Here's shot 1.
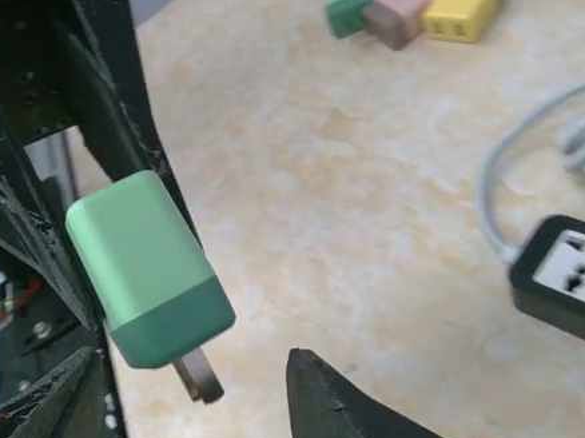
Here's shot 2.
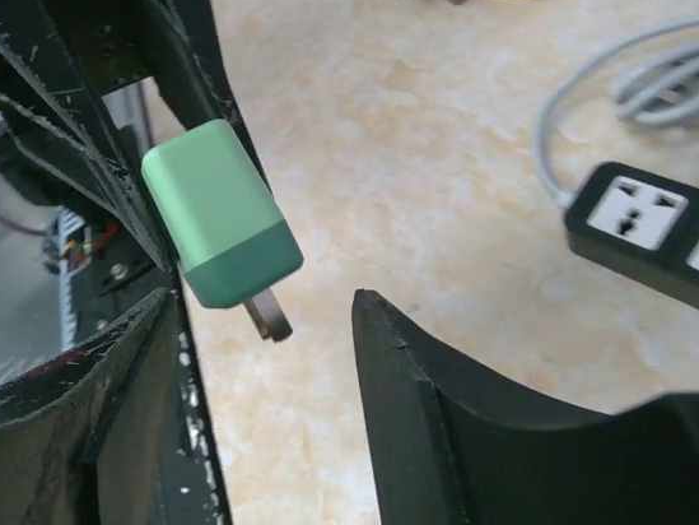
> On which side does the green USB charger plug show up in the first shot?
Left
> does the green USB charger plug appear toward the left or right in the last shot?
Left
